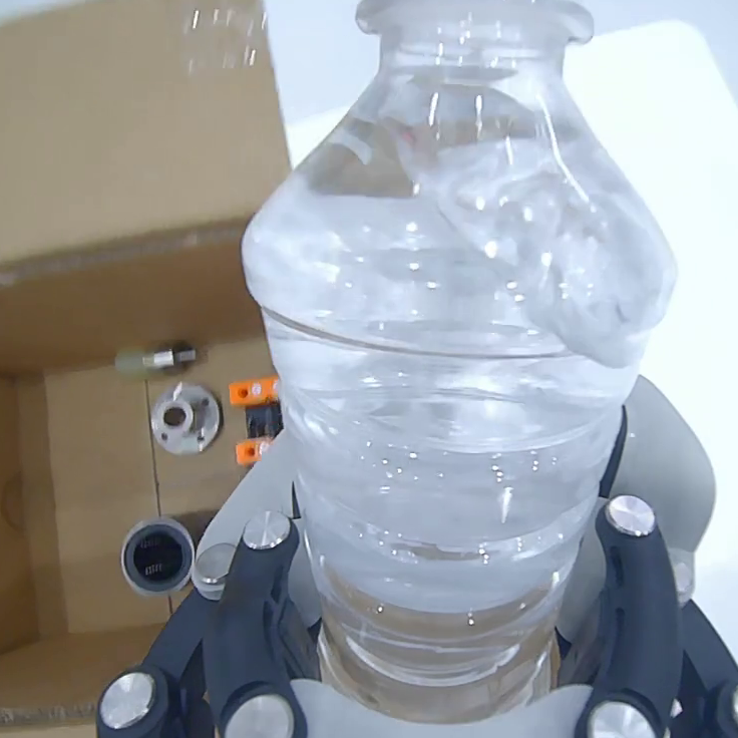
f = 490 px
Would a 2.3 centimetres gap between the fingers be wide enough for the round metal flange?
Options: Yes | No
No
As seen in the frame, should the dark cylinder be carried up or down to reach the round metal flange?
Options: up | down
up
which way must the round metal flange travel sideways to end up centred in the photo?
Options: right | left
right
